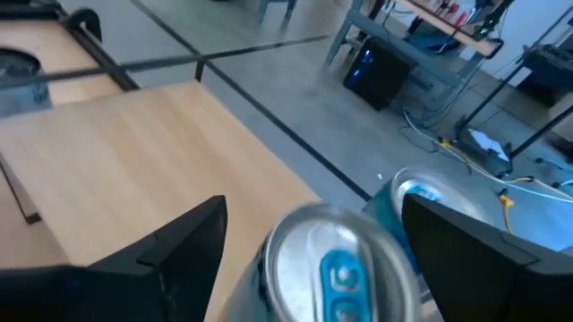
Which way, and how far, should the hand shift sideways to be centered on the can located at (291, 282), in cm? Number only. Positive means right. -0.8
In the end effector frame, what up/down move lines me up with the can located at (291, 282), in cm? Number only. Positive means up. -1.2
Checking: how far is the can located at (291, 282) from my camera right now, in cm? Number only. 9.1
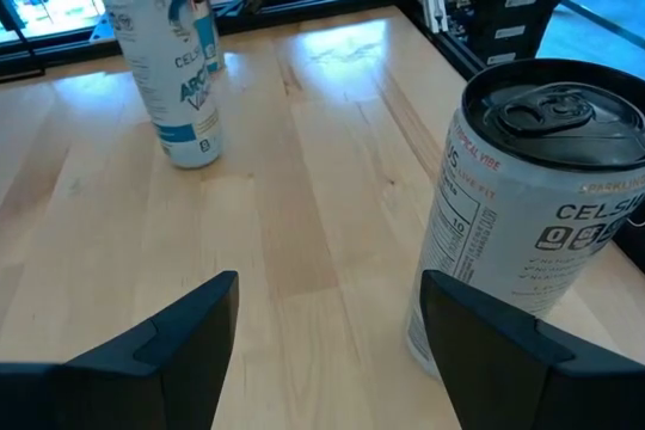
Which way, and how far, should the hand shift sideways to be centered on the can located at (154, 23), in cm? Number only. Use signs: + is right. -9.9
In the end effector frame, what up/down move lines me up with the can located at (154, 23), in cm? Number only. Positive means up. 9.0
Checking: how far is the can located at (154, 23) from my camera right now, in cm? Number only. 25.1
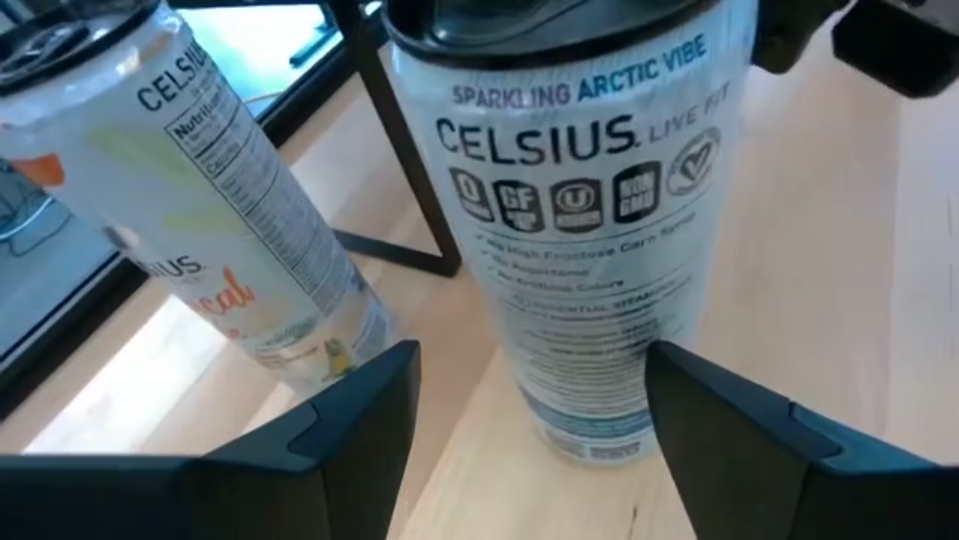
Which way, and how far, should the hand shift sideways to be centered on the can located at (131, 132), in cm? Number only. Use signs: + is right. -9.5
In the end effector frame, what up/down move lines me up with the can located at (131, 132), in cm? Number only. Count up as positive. 4.8
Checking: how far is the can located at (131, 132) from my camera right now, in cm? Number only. 11.5
